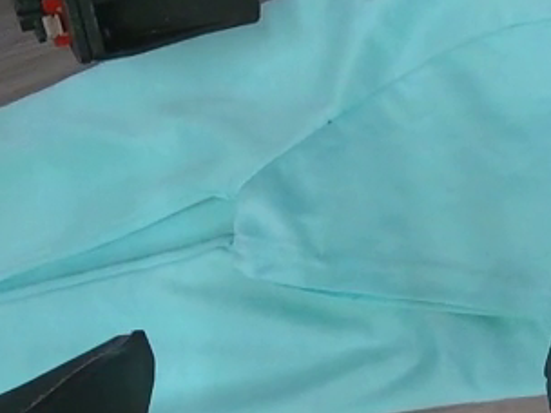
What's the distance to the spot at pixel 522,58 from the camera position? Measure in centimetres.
About 32.2 cm from the camera.

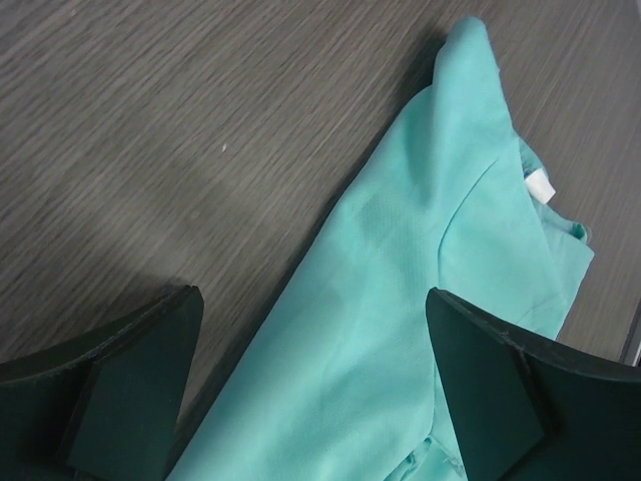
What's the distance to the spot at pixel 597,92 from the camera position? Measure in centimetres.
About 34.5 cm from the camera.

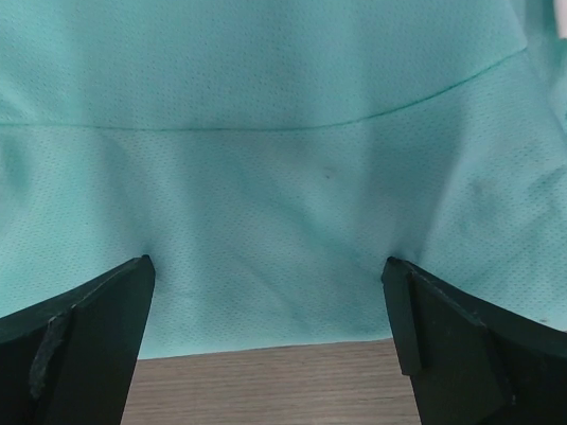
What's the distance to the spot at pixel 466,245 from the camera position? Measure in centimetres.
About 14.1 cm from the camera.

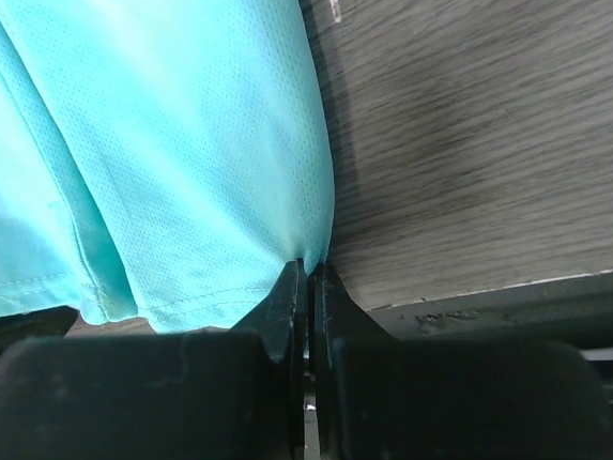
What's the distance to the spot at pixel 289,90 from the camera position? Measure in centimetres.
About 11.4 cm from the camera.

